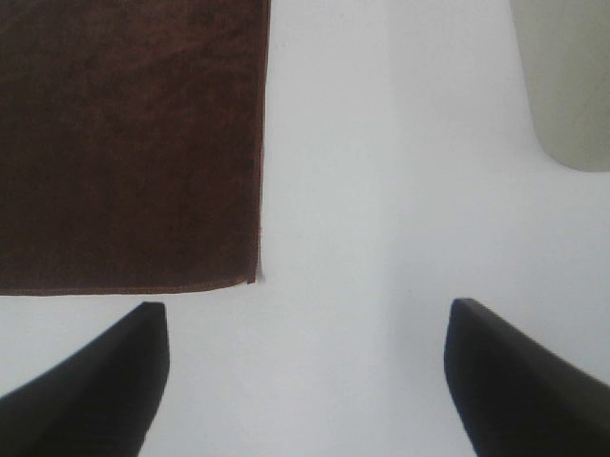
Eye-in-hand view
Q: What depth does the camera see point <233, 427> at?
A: 29.6 centimeters
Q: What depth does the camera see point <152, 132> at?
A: 35.9 centimeters
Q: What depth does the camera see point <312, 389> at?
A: 29.3 centimeters
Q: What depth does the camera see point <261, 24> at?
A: 36.8 centimeters
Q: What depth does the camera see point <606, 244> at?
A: 28.1 centimeters
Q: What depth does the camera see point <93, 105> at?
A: 37.6 centimeters
